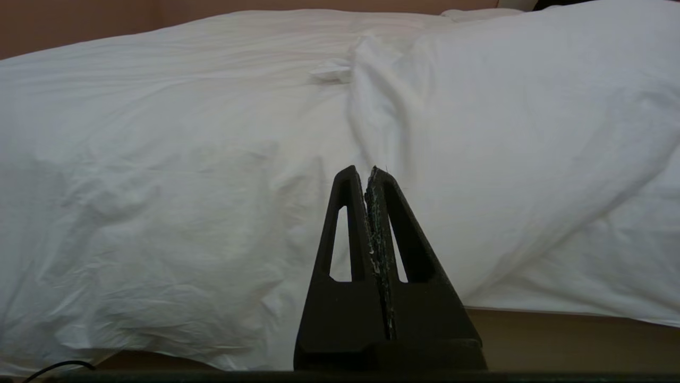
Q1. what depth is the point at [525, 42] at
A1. About 20.9 inches

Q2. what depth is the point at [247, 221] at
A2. About 18.4 inches

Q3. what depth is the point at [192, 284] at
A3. About 18.8 inches

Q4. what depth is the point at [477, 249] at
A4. About 16.9 inches

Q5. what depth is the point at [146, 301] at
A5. About 18.9 inches

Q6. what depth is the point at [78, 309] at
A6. About 19.6 inches

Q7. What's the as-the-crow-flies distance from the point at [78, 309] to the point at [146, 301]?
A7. About 4.4 inches

